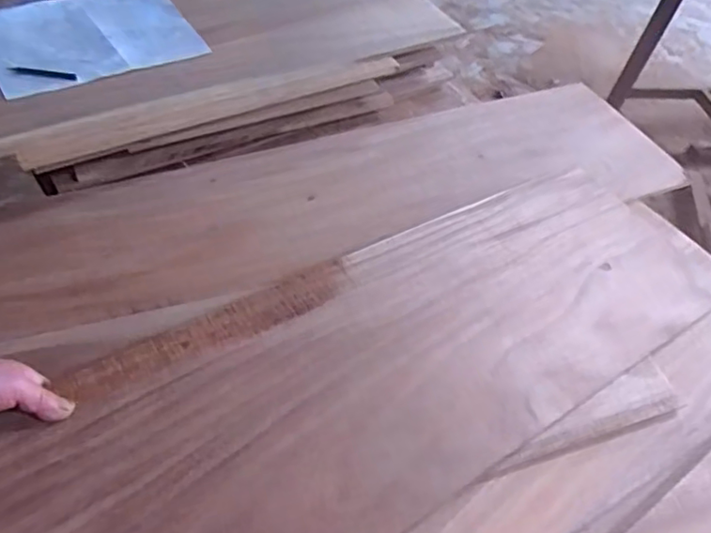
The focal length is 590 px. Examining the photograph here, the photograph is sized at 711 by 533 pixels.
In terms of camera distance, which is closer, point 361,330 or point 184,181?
point 361,330

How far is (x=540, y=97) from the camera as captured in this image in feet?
3.578

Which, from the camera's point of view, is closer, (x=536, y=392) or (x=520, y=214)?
(x=536, y=392)

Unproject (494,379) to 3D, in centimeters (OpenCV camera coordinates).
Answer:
(15.3, 12.5, 64.7)

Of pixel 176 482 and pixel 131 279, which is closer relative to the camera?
pixel 176 482

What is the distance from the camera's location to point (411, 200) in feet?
2.779

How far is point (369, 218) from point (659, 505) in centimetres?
48.2

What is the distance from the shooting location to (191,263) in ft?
2.430

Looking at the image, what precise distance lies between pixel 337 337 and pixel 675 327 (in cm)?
45.6

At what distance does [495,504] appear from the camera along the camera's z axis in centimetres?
61.2

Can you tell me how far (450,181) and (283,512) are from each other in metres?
0.552

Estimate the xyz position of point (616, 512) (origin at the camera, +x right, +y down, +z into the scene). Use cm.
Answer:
(27.5, 26.0, 62.1)

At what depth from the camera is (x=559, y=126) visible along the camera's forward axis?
3.388 feet

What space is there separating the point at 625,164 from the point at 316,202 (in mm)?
546

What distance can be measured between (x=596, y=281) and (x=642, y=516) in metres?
0.295

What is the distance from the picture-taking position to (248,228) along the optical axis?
79.6 centimetres

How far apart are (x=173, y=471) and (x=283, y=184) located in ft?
1.455

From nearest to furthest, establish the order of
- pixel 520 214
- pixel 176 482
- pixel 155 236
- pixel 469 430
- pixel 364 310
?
pixel 176 482
pixel 469 430
pixel 364 310
pixel 155 236
pixel 520 214

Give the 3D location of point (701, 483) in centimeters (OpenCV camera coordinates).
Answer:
(37.7, 23.7, 64.2)

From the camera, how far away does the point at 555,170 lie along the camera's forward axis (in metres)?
0.937

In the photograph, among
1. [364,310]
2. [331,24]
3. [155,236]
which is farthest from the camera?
[331,24]

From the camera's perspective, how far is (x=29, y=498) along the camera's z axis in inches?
19.89

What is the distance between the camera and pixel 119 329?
25.84 inches
